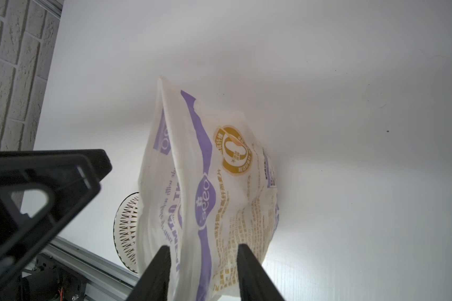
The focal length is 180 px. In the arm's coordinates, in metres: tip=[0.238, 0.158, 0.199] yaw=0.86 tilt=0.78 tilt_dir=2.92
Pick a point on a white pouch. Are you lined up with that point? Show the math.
White pouch: at (207, 203)
Where the gripper would land, going straight down: (224, 245)
Gap right in the picture ≈ -0.007 m
Gap up in the picture ≈ 0.025 m
Picture right, in the arm's axes = (cos(yaw), sin(yaw)) = (cos(0.86), sin(0.86)) = (0.652, 0.758)
Picture up, in the arm's axes = (-sin(yaw), cos(yaw)) = (-0.758, 0.652)
Move = gap right × picture right + gap up × picture up = -0.007 × (0.652, 0.758) + 0.025 × (-0.758, 0.652) = (-0.024, 0.011) m
Goal = tip + move = (0.238, 0.158) + (-0.024, 0.011) = (0.214, 0.169) m
Distance to move = √((-0.024)² + 0.011²) = 0.026 m
Lined up (within 0.02 m)? 0.026 ≥ 0.02, so no
